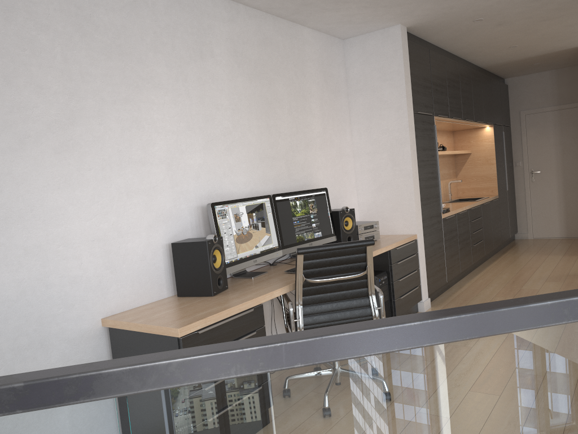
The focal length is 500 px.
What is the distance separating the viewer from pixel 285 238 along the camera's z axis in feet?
12.5

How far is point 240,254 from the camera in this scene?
3301 mm

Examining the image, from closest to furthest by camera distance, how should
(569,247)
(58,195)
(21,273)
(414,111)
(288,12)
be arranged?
1. (21,273)
2. (58,195)
3. (288,12)
4. (414,111)
5. (569,247)

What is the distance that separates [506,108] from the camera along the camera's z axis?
8165 millimetres

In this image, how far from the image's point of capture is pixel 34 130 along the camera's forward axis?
239 centimetres

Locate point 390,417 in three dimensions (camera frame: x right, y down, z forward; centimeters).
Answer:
(19, 37, 93)

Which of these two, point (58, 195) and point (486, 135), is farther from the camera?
point (486, 135)

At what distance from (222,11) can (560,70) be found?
650 centimetres

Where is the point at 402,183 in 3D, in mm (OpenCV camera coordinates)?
(1079, -315, 4771)

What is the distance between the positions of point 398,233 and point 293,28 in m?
2.12

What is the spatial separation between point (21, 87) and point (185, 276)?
1.30 meters

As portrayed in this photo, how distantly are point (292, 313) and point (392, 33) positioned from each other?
300 centimetres

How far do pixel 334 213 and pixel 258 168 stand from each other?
88 centimetres

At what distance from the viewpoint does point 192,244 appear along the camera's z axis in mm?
2918

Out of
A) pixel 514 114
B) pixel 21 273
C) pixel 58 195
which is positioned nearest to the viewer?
pixel 21 273

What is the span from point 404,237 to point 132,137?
273cm

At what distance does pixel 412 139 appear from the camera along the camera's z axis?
4734 mm

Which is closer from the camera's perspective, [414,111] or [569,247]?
[414,111]

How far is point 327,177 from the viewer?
4593 mm

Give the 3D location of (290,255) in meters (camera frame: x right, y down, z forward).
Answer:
(0.02, 0.31, 4.05)

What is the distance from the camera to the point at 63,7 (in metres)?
2.54

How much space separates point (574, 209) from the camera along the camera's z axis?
799 cm
